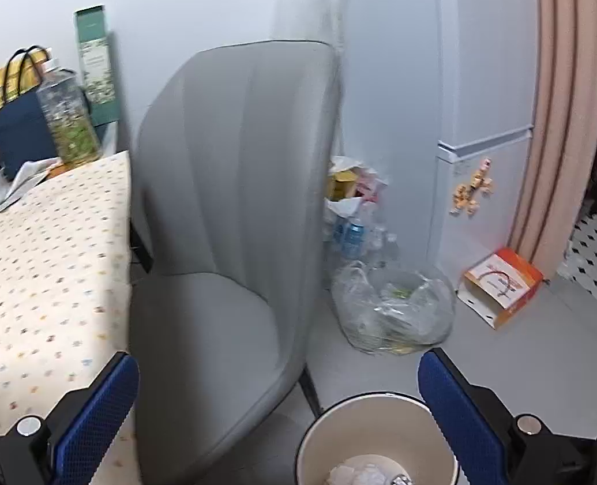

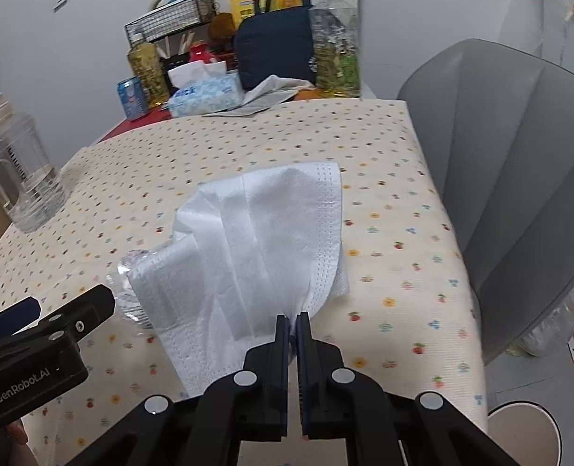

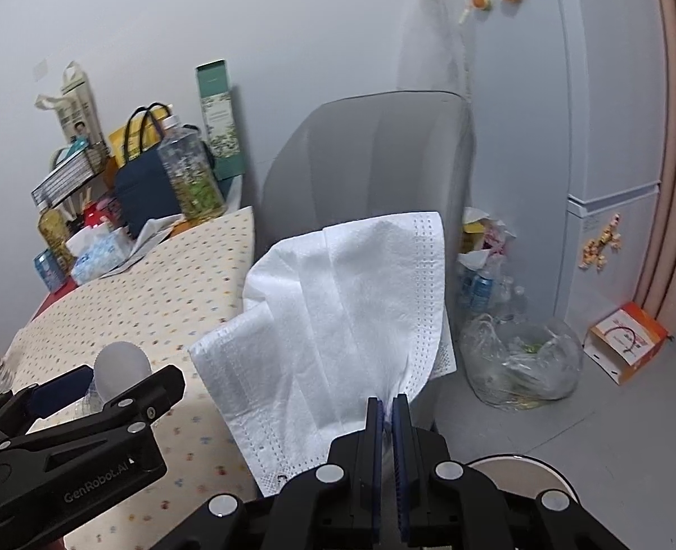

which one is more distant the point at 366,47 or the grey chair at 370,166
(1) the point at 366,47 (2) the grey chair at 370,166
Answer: (1)
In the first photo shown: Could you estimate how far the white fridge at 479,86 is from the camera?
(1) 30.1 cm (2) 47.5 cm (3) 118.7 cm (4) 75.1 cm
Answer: (4)
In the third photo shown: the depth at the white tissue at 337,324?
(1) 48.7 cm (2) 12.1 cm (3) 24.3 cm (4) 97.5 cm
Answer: (2)
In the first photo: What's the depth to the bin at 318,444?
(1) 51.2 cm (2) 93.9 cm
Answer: (1)
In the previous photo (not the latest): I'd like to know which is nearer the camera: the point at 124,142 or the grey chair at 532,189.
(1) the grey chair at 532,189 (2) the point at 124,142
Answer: (1)
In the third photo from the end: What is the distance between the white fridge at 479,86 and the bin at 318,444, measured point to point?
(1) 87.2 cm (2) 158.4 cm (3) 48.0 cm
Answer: (1)
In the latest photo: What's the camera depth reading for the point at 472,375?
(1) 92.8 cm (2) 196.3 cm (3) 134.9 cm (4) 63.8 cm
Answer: (1)
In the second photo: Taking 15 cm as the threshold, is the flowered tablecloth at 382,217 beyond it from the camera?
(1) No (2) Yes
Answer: (2)
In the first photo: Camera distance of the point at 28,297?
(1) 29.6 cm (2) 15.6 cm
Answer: (1)
